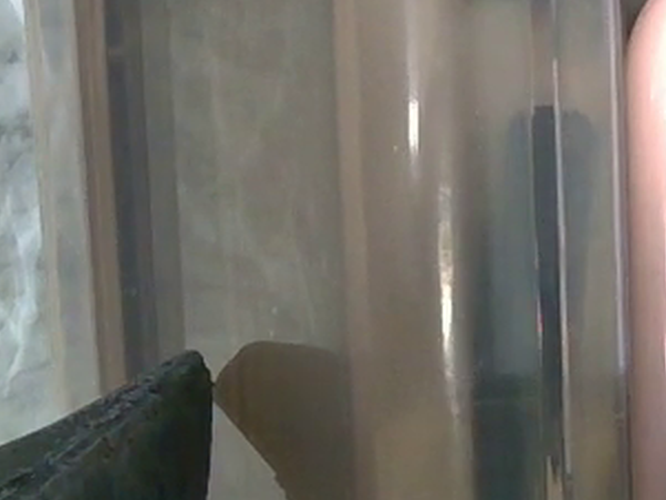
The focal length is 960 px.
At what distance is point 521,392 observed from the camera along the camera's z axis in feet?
0.407

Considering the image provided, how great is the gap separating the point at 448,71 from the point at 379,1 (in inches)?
0.48

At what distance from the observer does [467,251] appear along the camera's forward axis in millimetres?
122

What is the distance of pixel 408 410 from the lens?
0.124m

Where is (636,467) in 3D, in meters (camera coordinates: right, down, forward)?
(0.042, 0.031, 0.128)

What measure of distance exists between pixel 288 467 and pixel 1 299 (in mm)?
179

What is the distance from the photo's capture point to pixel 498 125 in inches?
4.80

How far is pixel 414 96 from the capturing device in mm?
120

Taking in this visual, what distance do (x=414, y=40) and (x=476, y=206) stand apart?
0.073ft

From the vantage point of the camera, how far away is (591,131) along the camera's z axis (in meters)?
0.125

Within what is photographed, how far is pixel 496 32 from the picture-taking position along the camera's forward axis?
12.1 cm

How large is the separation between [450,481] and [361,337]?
0.022m

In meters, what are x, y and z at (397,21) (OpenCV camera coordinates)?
(0.008, -0.028, 0.120)

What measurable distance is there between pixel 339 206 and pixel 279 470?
4.1 centimetres

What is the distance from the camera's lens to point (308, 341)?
135 millimetres

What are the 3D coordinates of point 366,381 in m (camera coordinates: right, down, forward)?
(0.005, 0.017, 0.125)

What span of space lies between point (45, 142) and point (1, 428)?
0.084 m

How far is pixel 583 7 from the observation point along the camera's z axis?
0.124 meters
